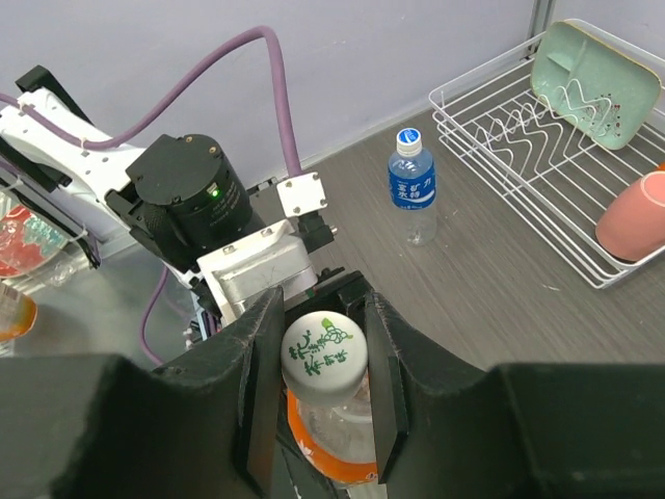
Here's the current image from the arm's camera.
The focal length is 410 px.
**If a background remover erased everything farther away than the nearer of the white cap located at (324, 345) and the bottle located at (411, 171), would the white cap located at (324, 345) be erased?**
no

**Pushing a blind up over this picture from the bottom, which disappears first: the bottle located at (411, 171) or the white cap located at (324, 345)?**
the white cap

